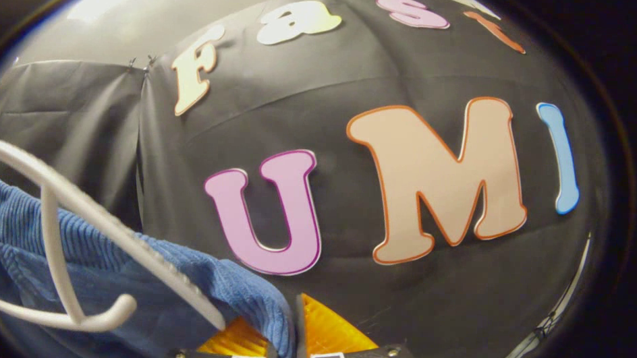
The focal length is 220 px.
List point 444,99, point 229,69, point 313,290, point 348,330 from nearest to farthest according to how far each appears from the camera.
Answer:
point 348,330 → point 444,99 → point 313,290 → point 229,69

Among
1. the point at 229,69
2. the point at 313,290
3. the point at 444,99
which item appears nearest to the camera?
the point at 444,99

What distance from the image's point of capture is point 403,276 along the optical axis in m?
0.35

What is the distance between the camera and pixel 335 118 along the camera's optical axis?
1.265 ft

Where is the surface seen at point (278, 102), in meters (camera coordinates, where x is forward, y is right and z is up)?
(0.427, -0.079, 0.188)

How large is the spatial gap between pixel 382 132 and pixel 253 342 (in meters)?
0.35

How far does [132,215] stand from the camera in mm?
515

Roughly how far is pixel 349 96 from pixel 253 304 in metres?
0.40

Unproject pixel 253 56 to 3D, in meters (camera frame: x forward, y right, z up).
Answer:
(0.468, -0.152, 0.377)

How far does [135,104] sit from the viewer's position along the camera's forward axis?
1.948 ft

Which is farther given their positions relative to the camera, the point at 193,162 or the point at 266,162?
the point at 193,162

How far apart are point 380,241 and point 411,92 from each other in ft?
1.03

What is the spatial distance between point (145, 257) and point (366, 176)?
0.34 meters

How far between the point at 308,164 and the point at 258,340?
13.73 inches

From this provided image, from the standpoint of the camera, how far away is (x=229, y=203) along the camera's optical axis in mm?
457

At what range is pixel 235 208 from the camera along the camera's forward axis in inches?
17.77

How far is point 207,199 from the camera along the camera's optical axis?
0.48 metres

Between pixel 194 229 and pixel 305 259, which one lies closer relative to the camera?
pixel 305 259

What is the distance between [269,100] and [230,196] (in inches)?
10.33

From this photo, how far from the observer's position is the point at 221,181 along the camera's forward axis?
46.7cm

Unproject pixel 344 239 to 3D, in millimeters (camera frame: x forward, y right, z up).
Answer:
(378, 50, -123)

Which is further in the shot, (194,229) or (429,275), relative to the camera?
(194,229)

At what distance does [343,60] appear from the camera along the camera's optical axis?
396 millimetres
